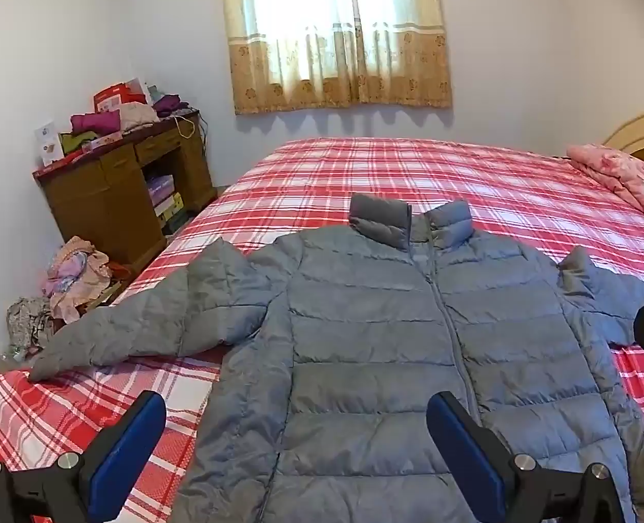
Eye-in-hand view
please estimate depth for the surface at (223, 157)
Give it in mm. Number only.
2310
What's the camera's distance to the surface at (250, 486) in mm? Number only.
195
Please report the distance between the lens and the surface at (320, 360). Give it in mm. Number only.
301
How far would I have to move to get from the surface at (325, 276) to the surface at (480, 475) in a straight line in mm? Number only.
356
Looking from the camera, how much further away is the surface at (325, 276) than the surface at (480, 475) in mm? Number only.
352
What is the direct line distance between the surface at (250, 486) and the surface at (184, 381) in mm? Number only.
147
